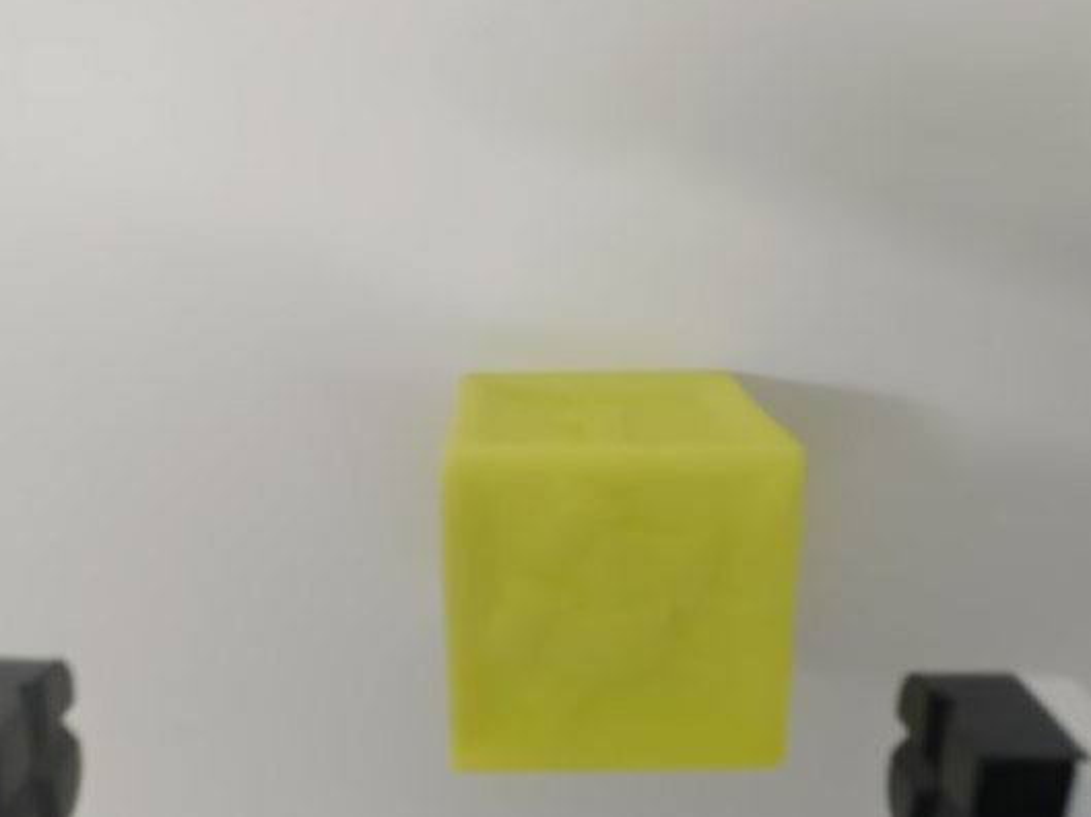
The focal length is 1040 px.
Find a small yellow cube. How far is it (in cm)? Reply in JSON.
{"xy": [623, 504], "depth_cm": 15.8}
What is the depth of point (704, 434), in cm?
16.7
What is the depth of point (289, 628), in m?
0.218
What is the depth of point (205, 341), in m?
0.202
